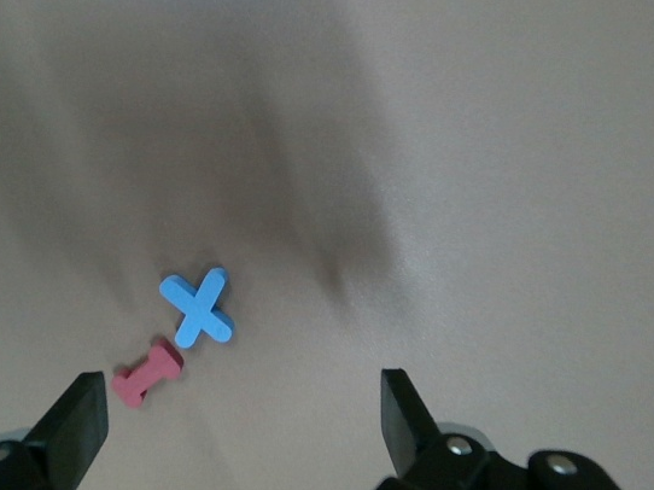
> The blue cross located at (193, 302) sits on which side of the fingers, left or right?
Left.
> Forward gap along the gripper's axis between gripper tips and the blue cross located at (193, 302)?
3.9 cm.
